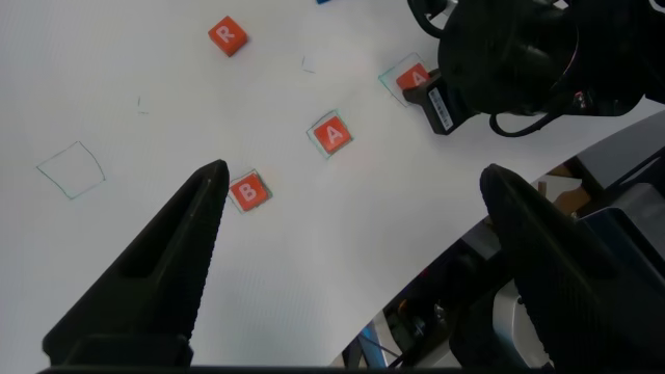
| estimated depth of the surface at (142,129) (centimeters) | 35.9 |
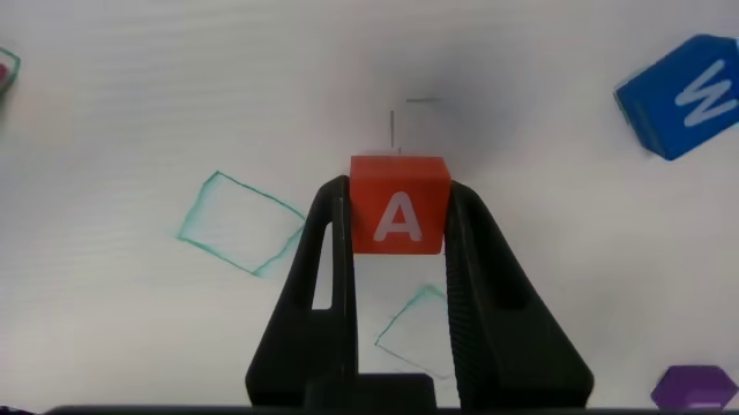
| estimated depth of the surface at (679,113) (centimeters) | 12.4 |
